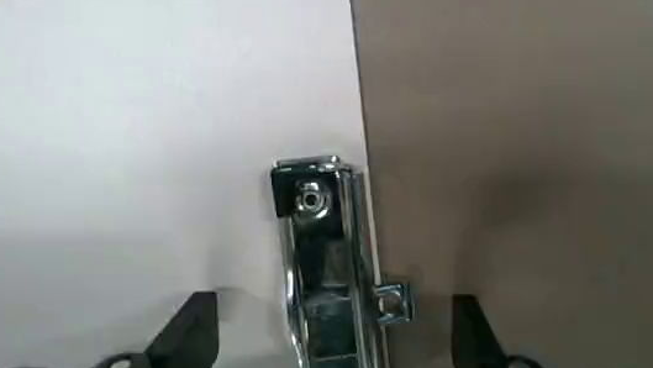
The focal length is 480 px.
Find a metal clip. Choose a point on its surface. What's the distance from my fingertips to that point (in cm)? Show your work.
Where the fingertips would meet: pixel (337, 308), depth ~ 15.6 cm
Metal clip: pixel (340, 309), depth ~ 14.5 cm
Ahead = object depth - fingertip depth = 14.5 - 15.6 = -1.1 cm
Right of the fingertips ~ 0.1 cm
Down from the fingertips ~ -0.3 cm
Straight-line distance = sqrt(ahead**2 + right**2 + down**2) = sqrt((-1.1)**2 + 0.1**2 + (-0.3)**2) = 1.1 cm
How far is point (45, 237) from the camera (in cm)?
15.8
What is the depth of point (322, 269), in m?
0.14
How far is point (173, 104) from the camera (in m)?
0.15
